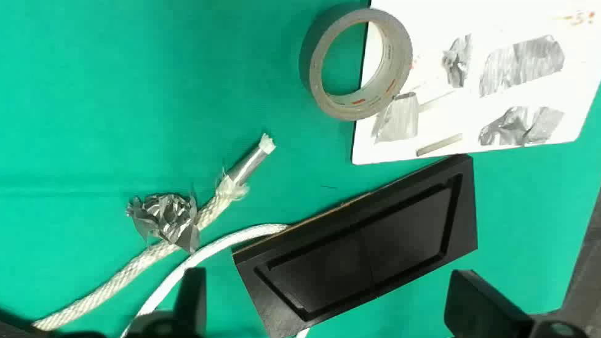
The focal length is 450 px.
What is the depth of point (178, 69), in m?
0.436
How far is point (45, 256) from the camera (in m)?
0.501
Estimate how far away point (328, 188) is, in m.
0.538
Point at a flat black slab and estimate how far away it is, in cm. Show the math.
Pixel: (358, 252)
Endpoints: (251, 299), (474, 199)
Size in pixels = √((474 - 251)² + (299 - 199)²) = 244 px
Physical size ≈ 30.9 cm
Distance from the camera = focal length × physical size / size in pixels = 450 × 30.9 / 244 = 57.0 cm
